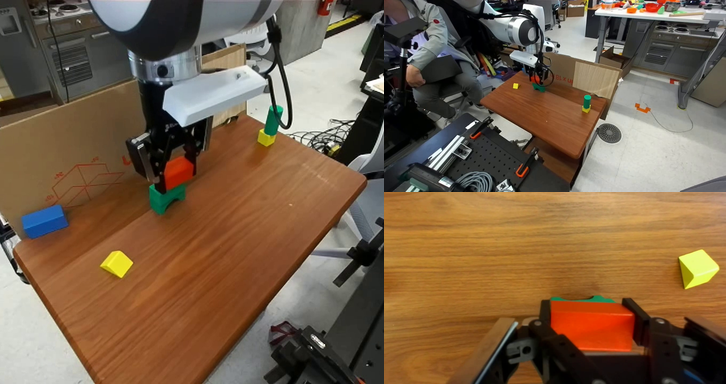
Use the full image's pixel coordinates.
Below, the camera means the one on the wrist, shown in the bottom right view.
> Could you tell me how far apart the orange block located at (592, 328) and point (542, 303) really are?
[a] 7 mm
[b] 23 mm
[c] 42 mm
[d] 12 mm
c
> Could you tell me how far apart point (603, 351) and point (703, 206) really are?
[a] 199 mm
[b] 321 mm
a
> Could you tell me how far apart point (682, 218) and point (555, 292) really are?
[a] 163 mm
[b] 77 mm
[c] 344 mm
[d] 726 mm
a
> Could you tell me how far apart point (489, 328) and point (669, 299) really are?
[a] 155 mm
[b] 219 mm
b
